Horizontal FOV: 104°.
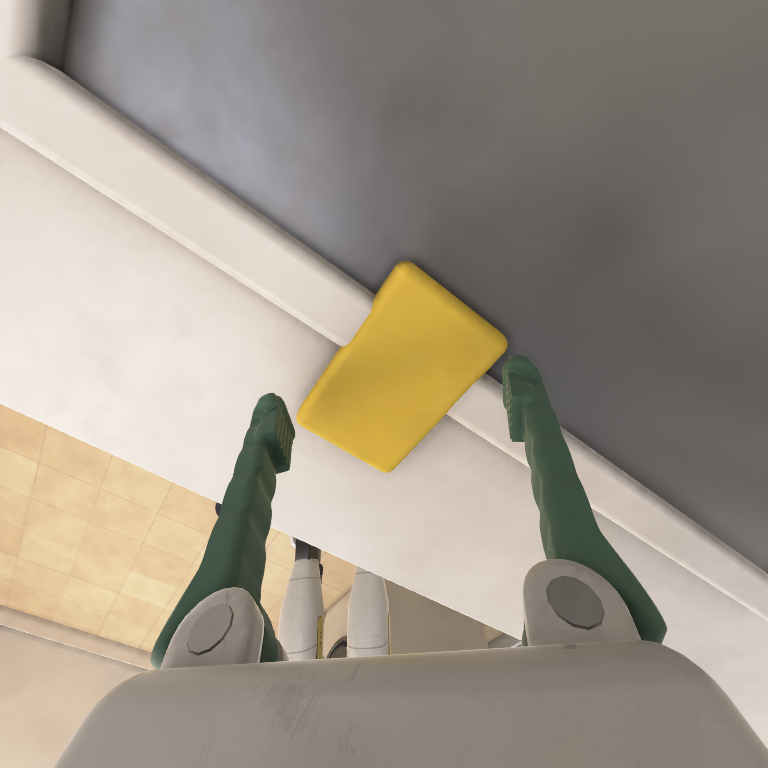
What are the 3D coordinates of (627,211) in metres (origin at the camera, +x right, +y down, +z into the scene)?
(0.144, -0.102, 0.176)

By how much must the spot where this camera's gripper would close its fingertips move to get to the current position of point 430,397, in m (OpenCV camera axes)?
(0.027, 0.001, 0.030)

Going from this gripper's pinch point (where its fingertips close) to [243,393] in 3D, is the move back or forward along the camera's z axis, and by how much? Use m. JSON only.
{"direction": "forward", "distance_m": 0.064}

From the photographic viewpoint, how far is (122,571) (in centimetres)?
190.8

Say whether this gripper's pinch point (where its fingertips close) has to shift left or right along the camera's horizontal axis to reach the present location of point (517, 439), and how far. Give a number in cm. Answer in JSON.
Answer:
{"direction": "right", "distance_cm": 5.8}

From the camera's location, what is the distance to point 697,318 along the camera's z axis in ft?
0.66

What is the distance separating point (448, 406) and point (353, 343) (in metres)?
0.08

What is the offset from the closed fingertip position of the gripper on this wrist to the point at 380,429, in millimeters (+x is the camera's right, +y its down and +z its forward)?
(-8, 25, 43)

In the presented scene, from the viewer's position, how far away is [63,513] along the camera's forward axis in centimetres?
168.8

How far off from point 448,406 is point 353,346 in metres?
0.08

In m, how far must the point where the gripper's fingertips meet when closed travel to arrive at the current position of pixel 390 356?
0.03

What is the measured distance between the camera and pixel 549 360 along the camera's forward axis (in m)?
0.22

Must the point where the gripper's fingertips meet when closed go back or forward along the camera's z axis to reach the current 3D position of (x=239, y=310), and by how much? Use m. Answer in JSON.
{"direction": "forward", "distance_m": 0.035}

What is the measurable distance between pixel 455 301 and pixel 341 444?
0.13 metres

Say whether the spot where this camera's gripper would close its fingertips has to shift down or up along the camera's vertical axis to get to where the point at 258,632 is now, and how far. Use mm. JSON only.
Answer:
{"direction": "down", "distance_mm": 47}

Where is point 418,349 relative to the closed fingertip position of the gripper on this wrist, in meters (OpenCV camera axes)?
(0.017, -0.031, 0.015)

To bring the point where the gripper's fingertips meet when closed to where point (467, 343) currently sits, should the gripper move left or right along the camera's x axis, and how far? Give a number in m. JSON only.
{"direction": "right", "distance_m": 0.048}

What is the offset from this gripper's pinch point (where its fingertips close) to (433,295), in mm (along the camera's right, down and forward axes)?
(25, -61, 1)

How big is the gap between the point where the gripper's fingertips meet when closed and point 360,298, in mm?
64

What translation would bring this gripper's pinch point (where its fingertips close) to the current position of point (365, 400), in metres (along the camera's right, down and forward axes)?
(-0.018, 0.003, 0.032)
